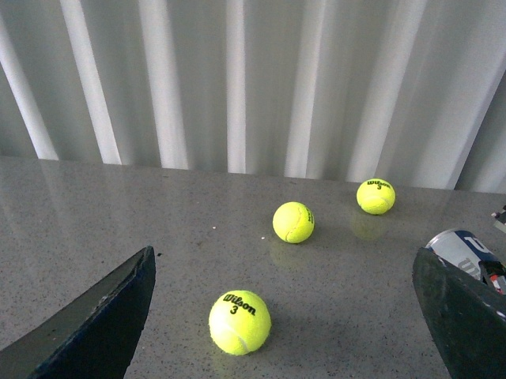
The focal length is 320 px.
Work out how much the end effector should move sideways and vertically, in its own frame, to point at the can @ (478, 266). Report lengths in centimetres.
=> It's 23 centimetres right and 16 centimetres down.
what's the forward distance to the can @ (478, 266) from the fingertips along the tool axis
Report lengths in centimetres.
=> About 17 centimetres.
